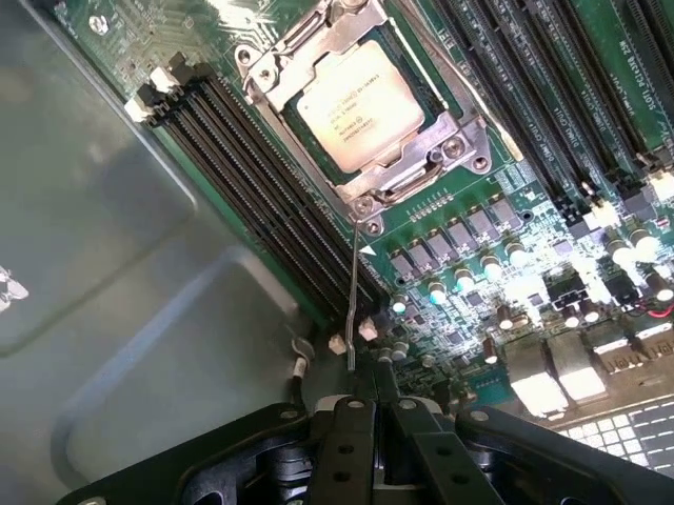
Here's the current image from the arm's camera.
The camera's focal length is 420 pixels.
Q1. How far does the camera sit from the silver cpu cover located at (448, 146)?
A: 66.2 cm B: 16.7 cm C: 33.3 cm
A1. B

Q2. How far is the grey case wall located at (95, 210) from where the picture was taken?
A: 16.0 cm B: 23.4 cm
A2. A

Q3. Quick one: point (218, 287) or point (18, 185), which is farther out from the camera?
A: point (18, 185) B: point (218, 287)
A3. B

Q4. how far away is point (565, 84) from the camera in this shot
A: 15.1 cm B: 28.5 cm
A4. A

